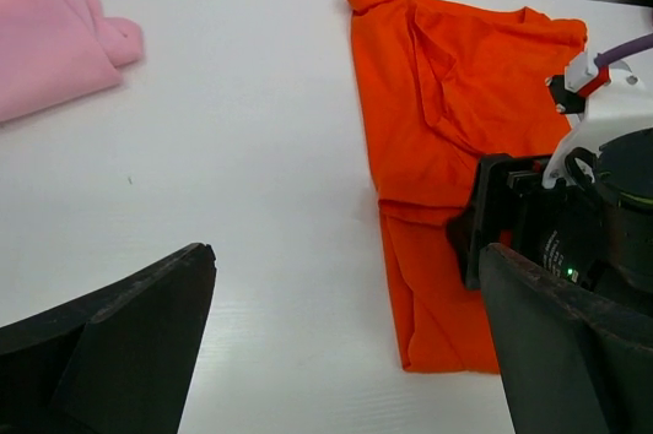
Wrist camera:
### how far left or right do the fingers have to go to be in line with the orange shirt at <432, 303>
No need to be exact. Spell it out.
Six centimetres to the right.

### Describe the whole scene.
A folded orange-red cloth item lies on a smooth white surface, with part of a pink cloth in the top left corner. A black and white piece of robotic equipment with a purple cable reaches in from the right, over the orange cloth. Two dark gripper fingers show at the bottom left and bottom right.

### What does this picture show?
It shows a robot gripper's view of a white surface with orange and pink fabric on it and another piece of robotic equipment at the right.

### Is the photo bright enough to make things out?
Yes, it's well lit.

### Along the direction of approach, how far does the pink shirt at <33, 21> lie ahead of the tips? No need to be exact. Spell it out.
Twenty-seven centimetres.

